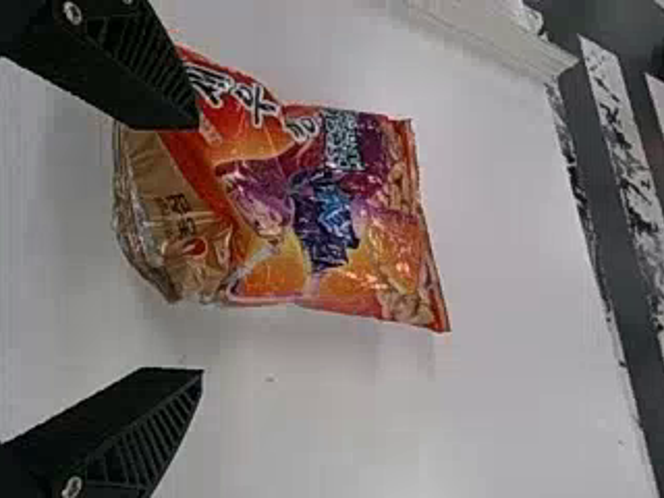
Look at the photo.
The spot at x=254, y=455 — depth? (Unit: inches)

10.3in

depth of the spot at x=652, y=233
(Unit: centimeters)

216.1cm

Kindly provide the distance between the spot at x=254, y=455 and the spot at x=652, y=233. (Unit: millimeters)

2542mm

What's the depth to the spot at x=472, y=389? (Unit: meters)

0.352m

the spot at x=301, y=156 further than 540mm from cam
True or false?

false

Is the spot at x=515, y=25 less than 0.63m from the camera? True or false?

true

